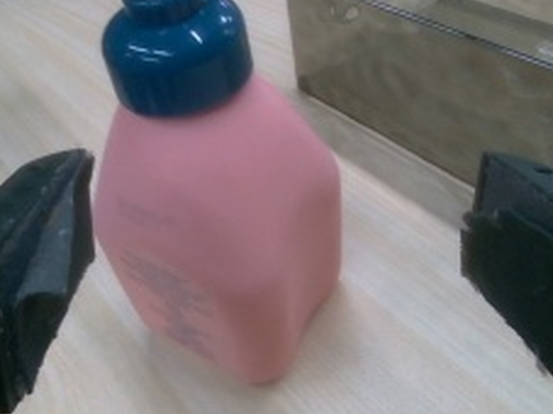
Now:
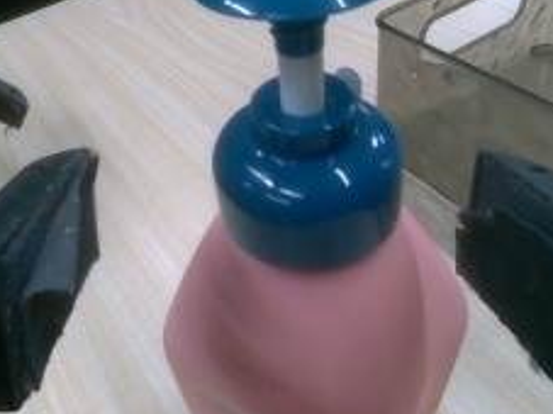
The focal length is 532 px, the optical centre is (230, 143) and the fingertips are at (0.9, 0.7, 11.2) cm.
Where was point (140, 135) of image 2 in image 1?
[87, 98]
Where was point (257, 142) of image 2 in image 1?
[132, 25]
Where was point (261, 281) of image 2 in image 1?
[151, 135]
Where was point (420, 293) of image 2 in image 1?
[274, 140]
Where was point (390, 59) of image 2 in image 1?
[299, 6]
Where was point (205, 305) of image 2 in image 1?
[115, 176]
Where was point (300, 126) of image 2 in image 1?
out of view
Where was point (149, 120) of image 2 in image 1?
[96, 86]
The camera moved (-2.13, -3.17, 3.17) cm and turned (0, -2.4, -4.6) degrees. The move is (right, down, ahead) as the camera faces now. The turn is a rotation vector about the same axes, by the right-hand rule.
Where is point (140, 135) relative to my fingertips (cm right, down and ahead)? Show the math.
In image 1: (87, 98)
Lens distortion: small
Without the rotation = (87, 98) rotated by (0, 2.4, 4.6) degrees = (115, 88)
Shift in y = 88 - 135 = -47 px
Pixels from centre = 88 - 143 = -55 px
Depth = (focal length * move down - pixels from centre * move ahead) / shift = (532 * (-3.17) - (-55) * 3.17) / (-47) = (-1686.44 - (-174.35)) / (-47) = -1512.09 / (-47) = 32.2 cm
Right of the camera = (x - centre x) * depth / focal length = (140 - 230) * 32.2 / 532 = -5.4 cm
Down from the camera = (y - centre y) * depth / focal length = (135 - 143) * 32.2 / 532 = -0.5 cm
From the fingertips = (right, down, depth) - fingertips = (-5.4, -0.5, 32.2) - (0.9, 0.7, 11.2) = (-6.3, -1.2, 21.0) cm
Is that point where the fingertips would close? no
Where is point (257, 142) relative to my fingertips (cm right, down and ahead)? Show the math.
In image 1: (132, 25)
Lens distortion: small
Without the rotation = (132, 25) rotated by (0, 2.4, 4.6) degrees = (165, 19)
Shift in y = 19 - 142 = -123 px
Pixels from centre = 19 - 143 = -124 px
Depth = (focal length * move down - pixels from centre * move ahead) / shift = (532 * (-3.17) - (-124) * 3.17) / (-123) = (-1686.44 - (-393.08)) / (-123) = -1293.36 / (-123) = 10.5 cm
Right of the camera = (x - centre x) * depth / focal length = (257 - 230) * 10.5 / 532 = 0.5 cm
Down from the camera = (y - centre y) * depth / focal length = (142 - 143) * 10.5 / 532 = 0.0 cm
From the fingertips = (right, down, depth) - fingertips = (0.5, 0.0, 10.5) - (0.9, 0.7, 11.2) = (-0.4, -0.7, -0.7) cm
Is that point where the fingertips would close? yes
